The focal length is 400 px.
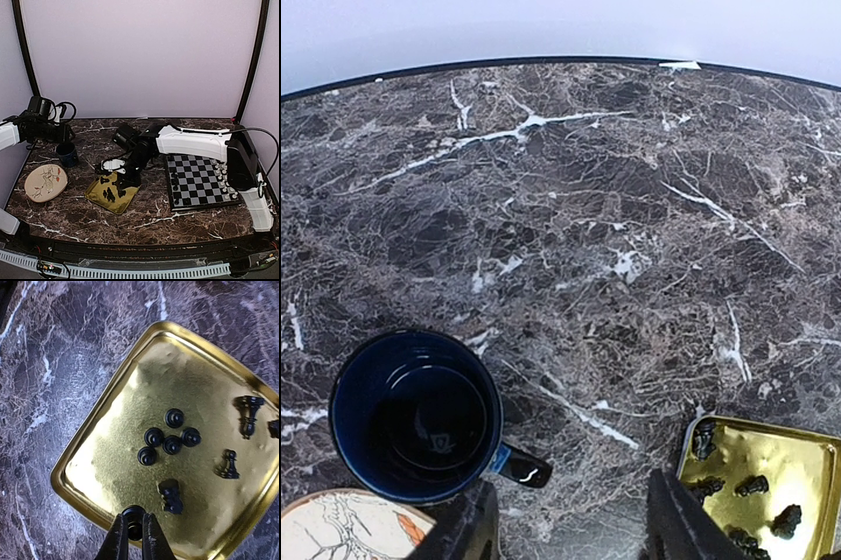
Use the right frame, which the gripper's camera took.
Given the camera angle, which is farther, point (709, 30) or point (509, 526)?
point (709, 30)

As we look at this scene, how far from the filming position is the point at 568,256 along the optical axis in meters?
0.314

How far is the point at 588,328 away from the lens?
0.297 metres

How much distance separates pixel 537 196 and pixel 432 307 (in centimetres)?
12.6

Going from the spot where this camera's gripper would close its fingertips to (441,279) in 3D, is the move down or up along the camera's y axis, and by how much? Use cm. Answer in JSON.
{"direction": "up", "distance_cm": 5.5}

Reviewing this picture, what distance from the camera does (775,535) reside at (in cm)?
25.3

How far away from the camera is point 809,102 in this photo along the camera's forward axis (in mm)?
461

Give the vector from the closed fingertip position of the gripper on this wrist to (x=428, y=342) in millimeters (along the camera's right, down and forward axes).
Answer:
(-75, -21, 114)

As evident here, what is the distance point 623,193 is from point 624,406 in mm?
180

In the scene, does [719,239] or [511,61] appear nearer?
[719,239]

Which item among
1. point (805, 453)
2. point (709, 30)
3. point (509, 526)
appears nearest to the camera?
point (509, 526)

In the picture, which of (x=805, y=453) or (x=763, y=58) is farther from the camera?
(x=763, y=58)

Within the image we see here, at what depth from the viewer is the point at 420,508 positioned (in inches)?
9.12

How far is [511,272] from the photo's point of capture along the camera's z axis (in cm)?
30.3

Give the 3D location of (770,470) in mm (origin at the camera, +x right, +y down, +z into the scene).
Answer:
(174, 158, 275)

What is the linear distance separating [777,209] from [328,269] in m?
0.424

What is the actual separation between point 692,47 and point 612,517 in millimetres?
521

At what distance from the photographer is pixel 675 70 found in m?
0.423

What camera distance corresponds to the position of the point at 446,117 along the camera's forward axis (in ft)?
1.134

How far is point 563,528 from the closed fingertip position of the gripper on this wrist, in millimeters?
191

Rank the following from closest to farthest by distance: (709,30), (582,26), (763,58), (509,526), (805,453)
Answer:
(509,526)
(805,453)
(582,26)
(709,30)
(763,58)

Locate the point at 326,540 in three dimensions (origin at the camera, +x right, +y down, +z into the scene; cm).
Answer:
(-16.0, 17.7, 20.0)

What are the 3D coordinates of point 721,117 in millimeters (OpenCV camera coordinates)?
(182, -185, 406)

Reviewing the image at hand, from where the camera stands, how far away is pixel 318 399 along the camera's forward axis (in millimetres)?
245

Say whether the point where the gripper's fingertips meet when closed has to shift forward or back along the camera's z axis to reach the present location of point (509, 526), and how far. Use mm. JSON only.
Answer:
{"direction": "forward", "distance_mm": 145}

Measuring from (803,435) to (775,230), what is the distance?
0.655 feet

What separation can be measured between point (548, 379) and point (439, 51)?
35.7 centimetres
